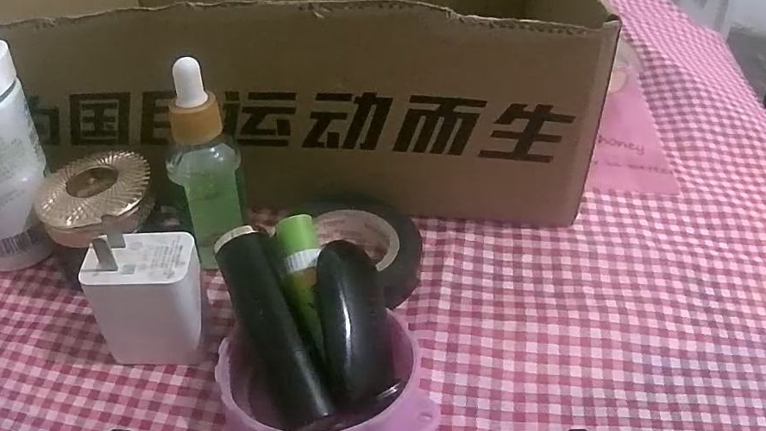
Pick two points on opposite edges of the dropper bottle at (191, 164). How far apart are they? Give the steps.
True size ≈ 3.1 cm
Edge pixels: (167, 174), (234, 148)
Size in the image = √((234 − 167)² + (174 − 148)²) = 72 px
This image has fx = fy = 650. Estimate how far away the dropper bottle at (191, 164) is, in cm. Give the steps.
Distance from the camera = focal length × true size / size in the image = 650 × 3.1 / 72 = 28.0 cm
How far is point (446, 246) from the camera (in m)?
0.308
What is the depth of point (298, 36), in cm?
25.5
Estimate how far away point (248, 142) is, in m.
0.298
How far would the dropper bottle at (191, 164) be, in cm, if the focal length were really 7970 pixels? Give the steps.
Distance from the camera = focal length × true size / size in the image = 7970 × 3.1 / 72 = 343.2 cm
